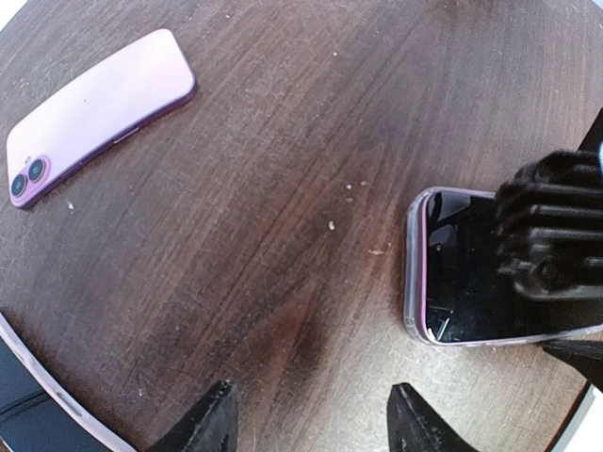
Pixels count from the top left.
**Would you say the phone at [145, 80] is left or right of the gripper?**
left

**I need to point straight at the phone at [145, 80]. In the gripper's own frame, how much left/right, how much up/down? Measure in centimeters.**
left by 10.1; up by 10.7

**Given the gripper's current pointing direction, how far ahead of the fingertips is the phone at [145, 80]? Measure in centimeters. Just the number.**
11.9

